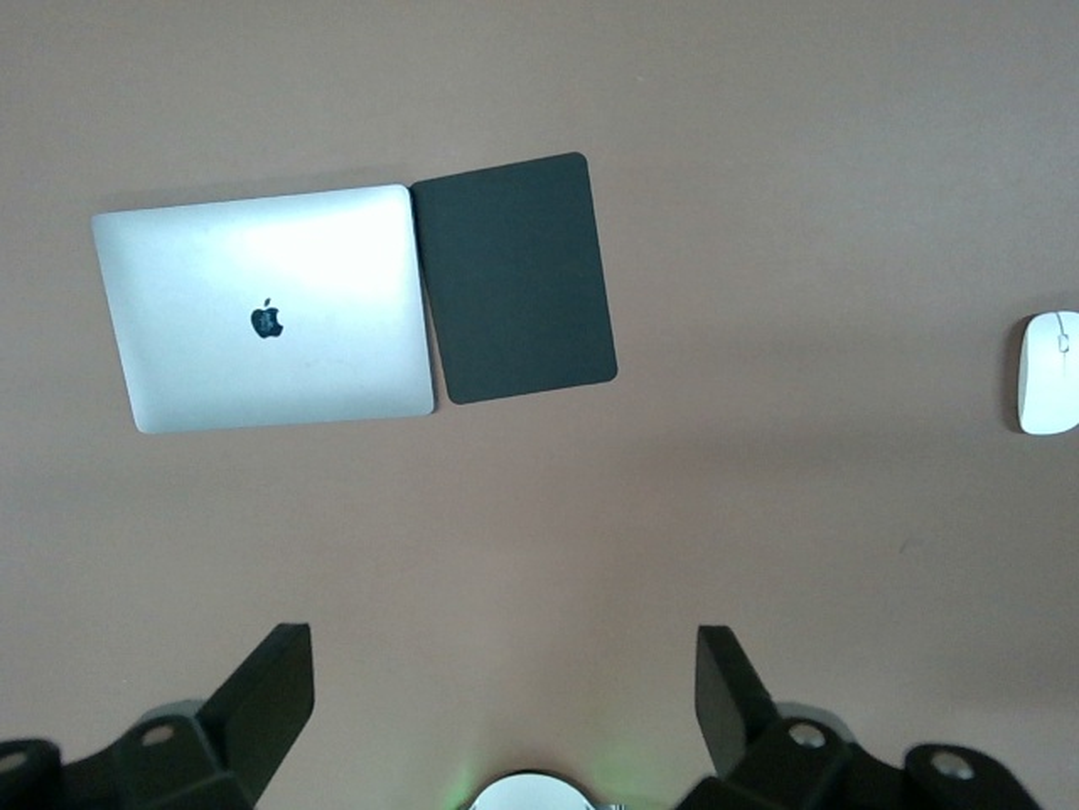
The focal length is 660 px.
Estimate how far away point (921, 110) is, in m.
0.56
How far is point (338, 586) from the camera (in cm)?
67.8
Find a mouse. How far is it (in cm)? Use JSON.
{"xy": [1051, 338], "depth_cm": 57.4}
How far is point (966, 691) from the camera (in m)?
0.67
